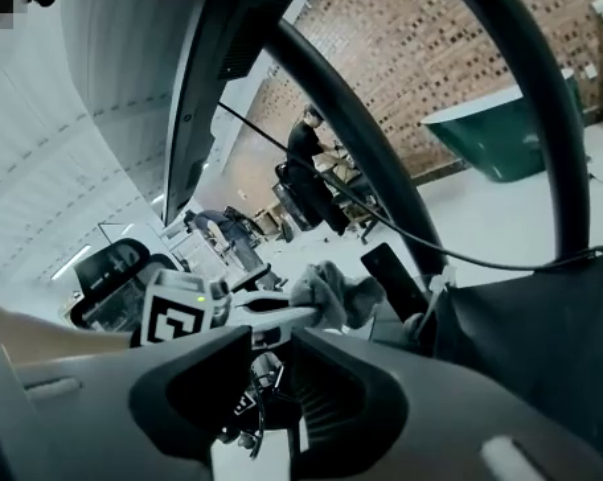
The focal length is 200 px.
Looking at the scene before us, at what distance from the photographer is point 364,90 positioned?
182.9cm

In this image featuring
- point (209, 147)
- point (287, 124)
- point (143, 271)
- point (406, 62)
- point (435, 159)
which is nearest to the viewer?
point (209, 147)

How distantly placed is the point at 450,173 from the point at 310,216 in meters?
2.054

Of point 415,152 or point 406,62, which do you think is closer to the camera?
point 406,62

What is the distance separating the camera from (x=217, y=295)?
212 mm

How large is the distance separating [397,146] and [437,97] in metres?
0.683

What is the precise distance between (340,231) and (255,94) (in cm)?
254.0

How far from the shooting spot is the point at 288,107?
2.542 meters

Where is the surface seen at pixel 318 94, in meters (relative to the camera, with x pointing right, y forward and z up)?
(0.024, 0.203, 0.171)

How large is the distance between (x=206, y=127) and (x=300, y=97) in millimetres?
2764

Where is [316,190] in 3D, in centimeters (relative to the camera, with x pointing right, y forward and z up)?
(17.2, 214.2, 53.8)

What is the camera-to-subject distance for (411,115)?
1739 mm

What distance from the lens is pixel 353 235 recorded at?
2.228 m

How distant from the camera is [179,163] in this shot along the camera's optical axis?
23.9 centimetres

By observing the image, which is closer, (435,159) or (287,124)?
(435,159)

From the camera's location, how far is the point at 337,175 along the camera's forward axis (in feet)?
5.698

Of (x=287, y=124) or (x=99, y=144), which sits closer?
(x=99, y=144)

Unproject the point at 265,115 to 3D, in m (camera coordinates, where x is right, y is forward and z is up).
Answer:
(-0.557, 2.889, 2.058)

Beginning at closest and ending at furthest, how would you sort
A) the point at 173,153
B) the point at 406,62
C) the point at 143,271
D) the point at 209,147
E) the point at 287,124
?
the point at 173,153, the point at 209,147, the point at 143,271, the point at 406,62, the point at 287,124

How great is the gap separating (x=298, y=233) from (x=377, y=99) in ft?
8.317

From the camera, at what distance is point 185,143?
20.7 centimetres

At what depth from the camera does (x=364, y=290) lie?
21.7 cm

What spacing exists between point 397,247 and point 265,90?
2.842m
